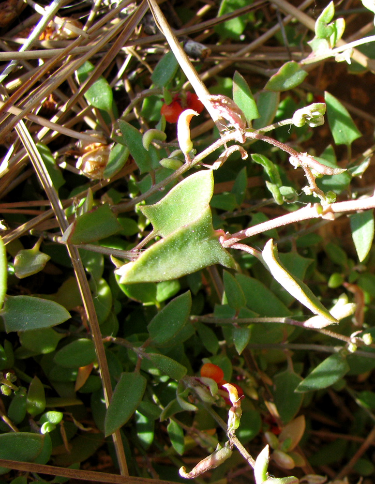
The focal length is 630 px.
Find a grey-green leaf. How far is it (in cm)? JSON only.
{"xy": [124, 400], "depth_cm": 10.8}
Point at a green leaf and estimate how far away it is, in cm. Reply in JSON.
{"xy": [179, 254], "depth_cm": 9.0}
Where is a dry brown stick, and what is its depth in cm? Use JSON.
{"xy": [81, 280], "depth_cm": 11.4}
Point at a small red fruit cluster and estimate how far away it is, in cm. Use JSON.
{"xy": [181, 106], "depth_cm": 12.1}
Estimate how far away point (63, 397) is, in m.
0.121
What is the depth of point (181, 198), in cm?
9.5
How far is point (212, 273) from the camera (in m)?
0.132
